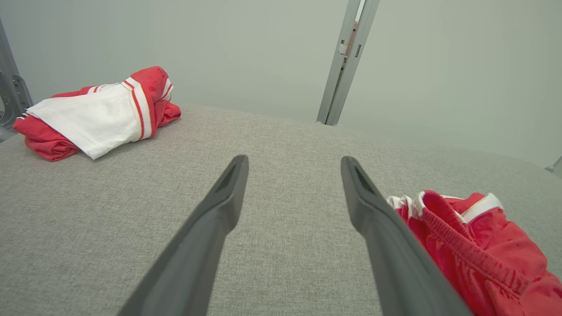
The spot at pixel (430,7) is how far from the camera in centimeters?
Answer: 57.8
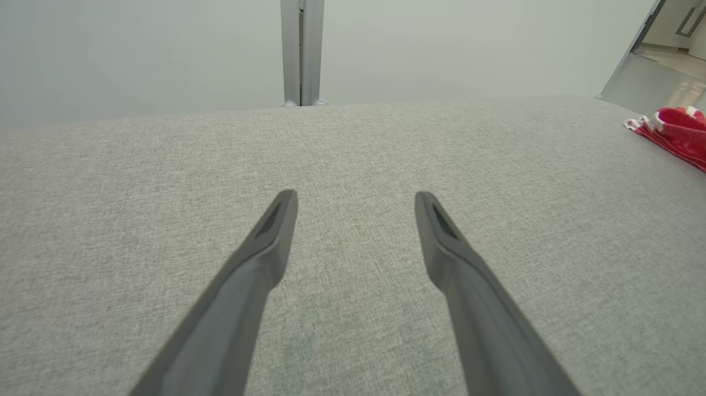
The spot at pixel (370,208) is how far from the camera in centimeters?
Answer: 19.3
